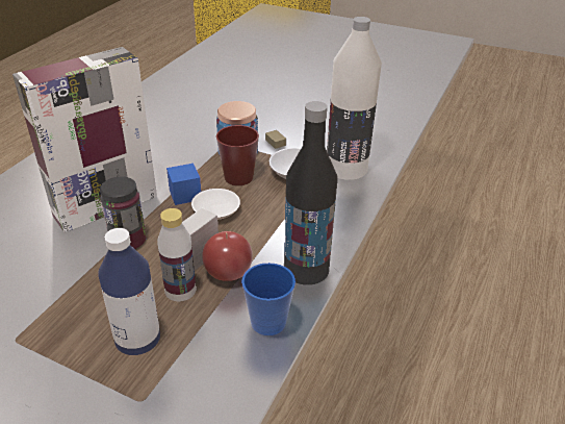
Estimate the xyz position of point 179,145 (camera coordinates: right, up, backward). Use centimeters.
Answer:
(-22.7, 14.7, -127.9)

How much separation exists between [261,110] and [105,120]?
1.671ft

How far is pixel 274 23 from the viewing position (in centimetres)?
188.0

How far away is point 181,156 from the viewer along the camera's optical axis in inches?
48.89

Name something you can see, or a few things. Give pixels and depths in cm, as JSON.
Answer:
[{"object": "bottle", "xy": [128, 295], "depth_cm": 75.3}, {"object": "box", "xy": [86, 130], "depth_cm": 96.2}, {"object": "cup", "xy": [268, 287], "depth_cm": 87.6}]

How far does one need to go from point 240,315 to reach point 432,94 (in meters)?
0.879

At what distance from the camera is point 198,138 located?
1.305 meters

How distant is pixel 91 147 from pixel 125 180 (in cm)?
9.1

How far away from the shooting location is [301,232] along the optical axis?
88.1 cm

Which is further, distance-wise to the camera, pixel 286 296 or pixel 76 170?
pixel 76 170

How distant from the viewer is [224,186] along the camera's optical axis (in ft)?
3.792

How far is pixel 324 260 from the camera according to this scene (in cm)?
92.5

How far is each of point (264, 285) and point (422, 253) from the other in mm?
1576

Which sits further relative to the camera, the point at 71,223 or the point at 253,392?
the point at 71,223

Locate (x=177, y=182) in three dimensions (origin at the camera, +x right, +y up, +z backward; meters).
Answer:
(-0.195, 0.054, -1.077)

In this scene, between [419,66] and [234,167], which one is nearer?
[234,167]

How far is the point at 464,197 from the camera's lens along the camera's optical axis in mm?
2643

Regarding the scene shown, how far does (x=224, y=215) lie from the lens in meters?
1.050
